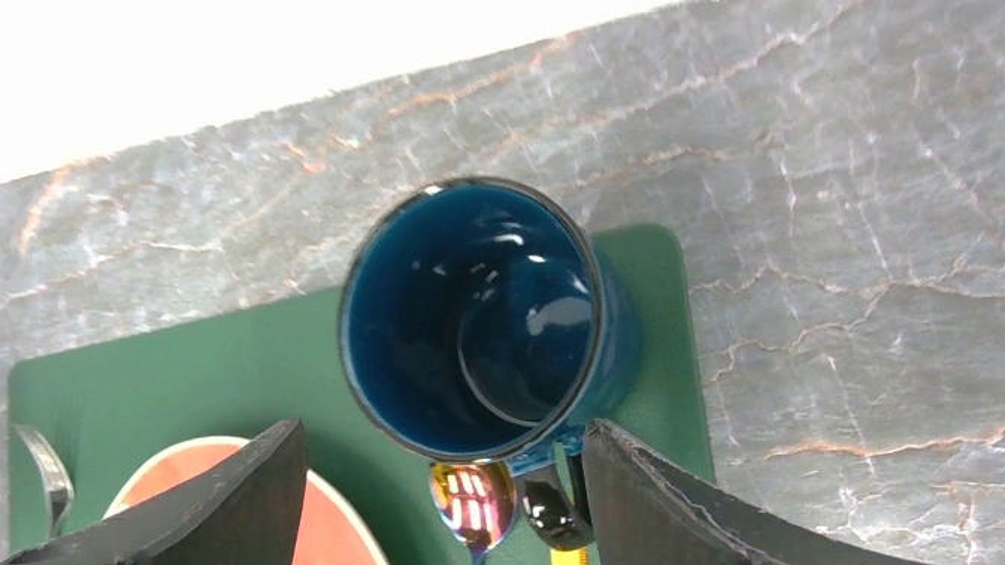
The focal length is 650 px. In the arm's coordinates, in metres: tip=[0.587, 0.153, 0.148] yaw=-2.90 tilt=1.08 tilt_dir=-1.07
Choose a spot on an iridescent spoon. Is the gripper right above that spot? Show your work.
Iridescent spoon: pixel (474, 489)
Where the gripper would land: (506, 436)
Error right in the image ≈ -0.039 m
Error up in the image ≈ -0.020 m
Image right, in the arm's axes = (cos(yaw), sin(yaw)) = (cos(-2.90), sin(-2.90)) = (-0.971, -0.239)
Image up, in the arm's axes = (-sin(yaw), cos(yaw)) = (0.239, -0.971)
Move = error right × image right + error up × image up = -0.039 × (-0.971, -0.239) + (-0.020) × (0.239, -0.971) = (0.033, 0.029) m
Goal = tip + move = (0.587, 0.153) + (0.033, 0.029) = (0.620, 0.182) m
Distance to move = √(0.033² + 0.029²) = 0.044 m
Lined up (within 0.02 m)? 0.044 ≥ 0.02, so no
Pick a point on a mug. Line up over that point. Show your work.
Mug: pixel (492, 329)
Where the gripper would land: (506, 436)
Error right in the image ≈ -0.029 m
Error up in the image ≈ 0.044 m
Image right, in the arm's axes = (cos(yaw), sin(yaw)) = (cos(-2.90), sin(-2.90)) = (-0.971, -0.239)
Image up, in the arm's axes = (-sin(yaw), cos(yaw)) = (0.239, -0.971)
Move = error right × image right + error up × image up = -0.029 × (-0.971, -0.239) + 0.044 × (0.239, -0.971) = (0.039, -0.036) m
Goal = tip + move = (0.587, 0.153) + (0.039, -0.036) = (0.626, 0.117) m
Distance to move = √(0.039² + (-0.036)²) = 0.053 m
Lined up before moving (within 0.02 m)? 0.053 ≥ 0.02, so no
